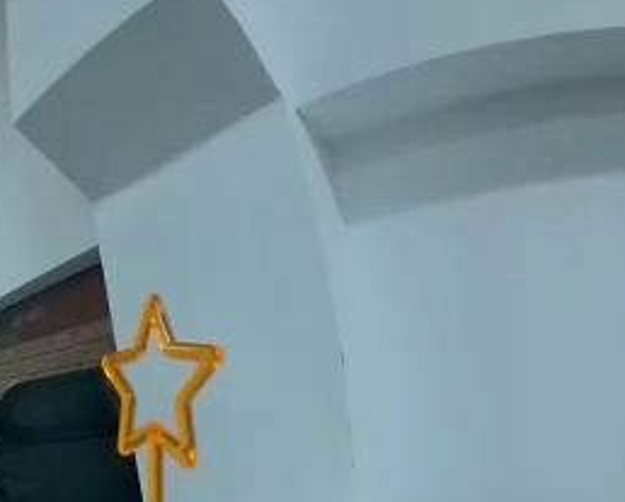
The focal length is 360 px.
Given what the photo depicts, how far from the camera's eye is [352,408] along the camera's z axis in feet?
1.528

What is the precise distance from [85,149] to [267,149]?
31.9 cm

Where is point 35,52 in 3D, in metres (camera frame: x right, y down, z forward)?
(-0.431, -0.395, 0.527)

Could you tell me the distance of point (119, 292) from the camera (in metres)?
0.602

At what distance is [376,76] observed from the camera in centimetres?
54.9

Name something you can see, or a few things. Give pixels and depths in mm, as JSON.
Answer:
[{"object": "star stick", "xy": [163, 381], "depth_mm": 546}]

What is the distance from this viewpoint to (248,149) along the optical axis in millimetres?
560

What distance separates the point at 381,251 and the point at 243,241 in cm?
25.0

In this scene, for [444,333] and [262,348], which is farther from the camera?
[444,333]

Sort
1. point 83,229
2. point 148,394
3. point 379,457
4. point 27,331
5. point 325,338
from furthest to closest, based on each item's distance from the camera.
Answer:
point 27,331, point 83,229, point 379,457, point 148,394, point 325,338

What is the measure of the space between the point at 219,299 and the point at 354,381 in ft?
0.752

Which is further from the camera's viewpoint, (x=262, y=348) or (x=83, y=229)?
(x=83, y=229)

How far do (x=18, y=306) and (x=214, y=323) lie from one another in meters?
0.932

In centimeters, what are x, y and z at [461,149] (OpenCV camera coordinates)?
(24.8, -17.2, 66.4)

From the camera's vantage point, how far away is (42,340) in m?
0.915

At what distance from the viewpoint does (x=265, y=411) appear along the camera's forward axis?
1.610 ft

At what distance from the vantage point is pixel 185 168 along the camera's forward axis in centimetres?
59.0

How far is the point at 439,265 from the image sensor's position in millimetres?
644
